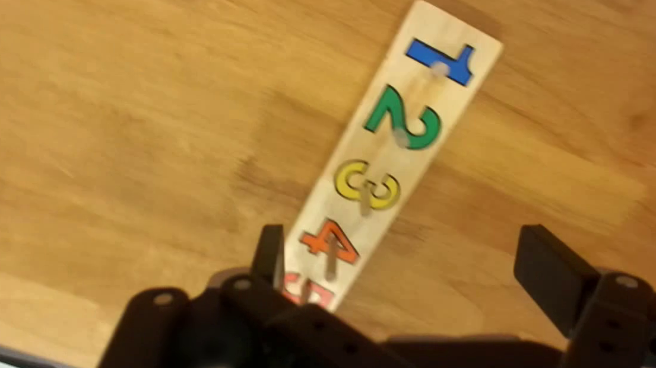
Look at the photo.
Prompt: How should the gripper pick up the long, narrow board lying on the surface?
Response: Grip it across its narrow width.

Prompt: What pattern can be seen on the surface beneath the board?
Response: The surface has a wood grain pattern with lighter and darker streaks.

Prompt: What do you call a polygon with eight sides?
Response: A polygon with eight sides is called an octagon.

Prompt: Camera distance of the point at (519,224), in m? A rough figure will do. Digits only.
Response: 0.29

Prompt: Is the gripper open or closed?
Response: The gripper is open, with its two fingers spread apart.

Prompt: please estimate depth for the spot at (354,149)
(Unit: m) A rough figure will do. Digits only.
Response: 0.27

Prompt: What is the Euclidean distance between the point at (519,224) and the point at (101,117), in m? A rough figure will do. Digits only.
Response: 0.27

